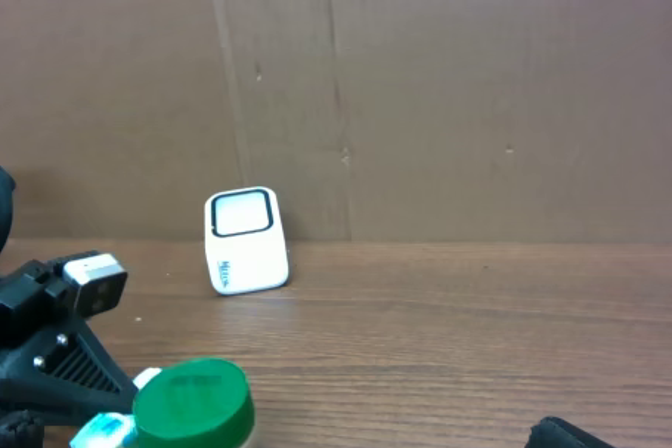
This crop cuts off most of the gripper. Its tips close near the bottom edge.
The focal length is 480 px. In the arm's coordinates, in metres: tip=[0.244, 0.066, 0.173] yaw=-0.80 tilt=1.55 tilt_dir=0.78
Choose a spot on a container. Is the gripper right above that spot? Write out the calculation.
Container: at (194, 407)
Going straight down, the gripper lands: below the picture
Gap right in the picture ≈ -0.072 m
Gap up in the picture ≈ 0.130 m
Picture right, in the arm's axes = (cos(yaw), sin(yaw)) = (cos(-0.80), sin(-0.80)) = (0.697, -0.717)
Picture up, in the arm's axes = (-sin(yaw), cos(yaw)) = (0.717, 0.697)
Move = gap right × picture right + gap up × picture up = -0.072 × (0.697, -0.717) + 0.130 × (0.717, 0.697) = (0.043, 0.142) m
Goal = tip + move = (0.244, 0.066) + (0.043, 0.142) = (0.287, 0.208) m
Distance to move = √(0.043² + 0.142²) = 0.148 m
Lined up (within 0.02 m)? 0.148 ≥ 0.02, so no
